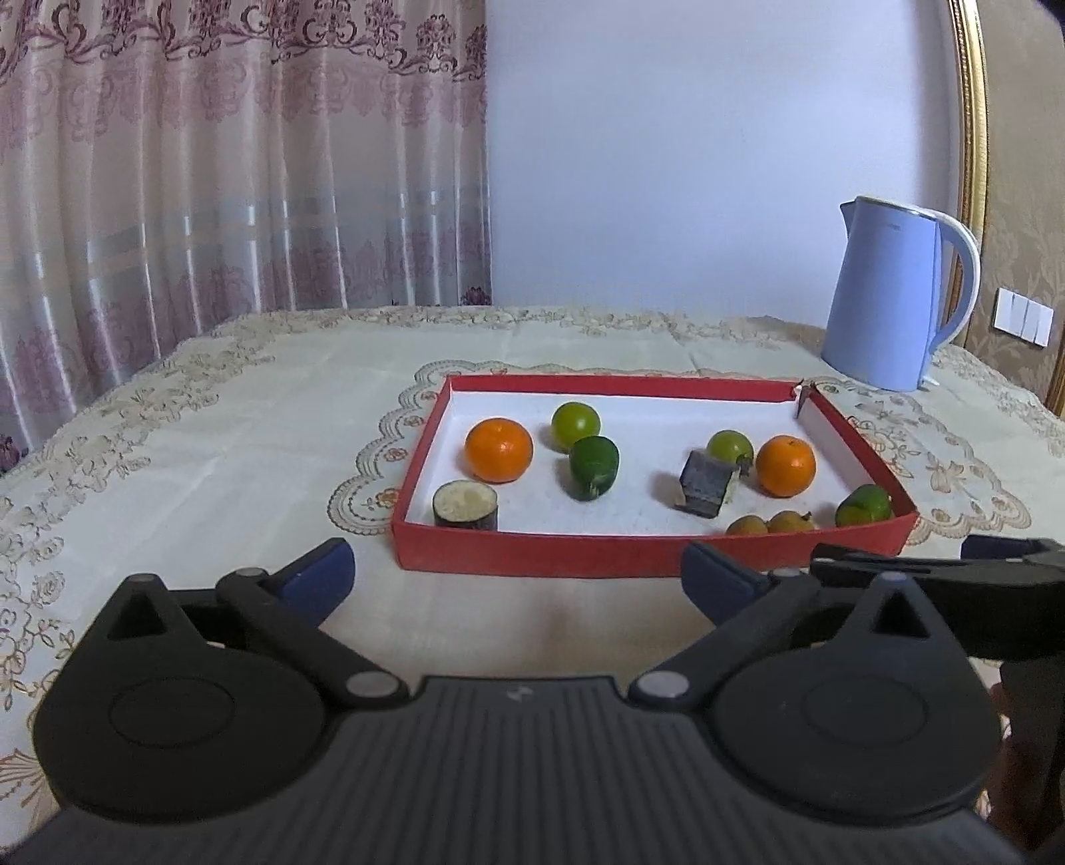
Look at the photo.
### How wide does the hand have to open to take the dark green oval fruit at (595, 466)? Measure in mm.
30 mm

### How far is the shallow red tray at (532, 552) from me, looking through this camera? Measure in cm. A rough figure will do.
23 cm

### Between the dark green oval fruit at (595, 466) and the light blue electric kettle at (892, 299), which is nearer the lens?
the dark green oval fruit

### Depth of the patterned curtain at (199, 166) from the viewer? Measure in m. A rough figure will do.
0.66 m

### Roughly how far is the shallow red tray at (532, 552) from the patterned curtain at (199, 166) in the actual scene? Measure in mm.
883 mm

